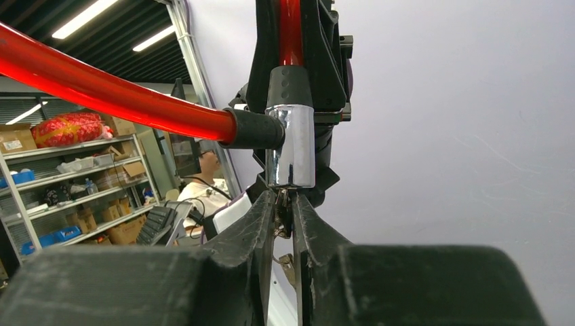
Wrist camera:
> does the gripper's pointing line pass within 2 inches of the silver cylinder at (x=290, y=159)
Yes.
